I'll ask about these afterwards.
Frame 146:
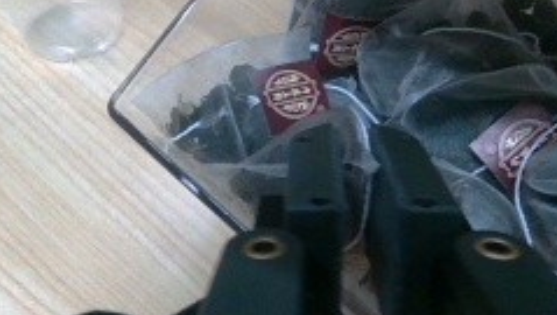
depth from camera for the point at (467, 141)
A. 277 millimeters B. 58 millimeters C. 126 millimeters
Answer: C. 126 millimeters
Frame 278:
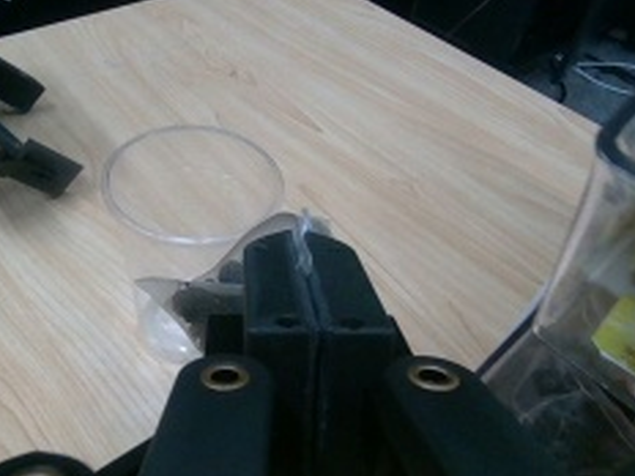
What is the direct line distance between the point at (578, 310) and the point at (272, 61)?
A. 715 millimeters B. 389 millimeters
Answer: B. 389 millimeters
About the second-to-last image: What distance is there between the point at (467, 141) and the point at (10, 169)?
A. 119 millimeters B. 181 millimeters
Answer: B. 181 millimeters
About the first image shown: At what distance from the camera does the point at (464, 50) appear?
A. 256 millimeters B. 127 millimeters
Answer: B. 127 millimeters
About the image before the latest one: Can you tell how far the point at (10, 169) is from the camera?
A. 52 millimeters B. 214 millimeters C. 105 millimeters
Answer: B. 214 millimeters
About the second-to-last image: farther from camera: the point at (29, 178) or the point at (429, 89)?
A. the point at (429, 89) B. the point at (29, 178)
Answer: B. the point at (29, 178)
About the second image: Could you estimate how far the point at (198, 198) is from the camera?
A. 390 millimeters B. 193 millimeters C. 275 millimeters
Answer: C. 275 millimeters
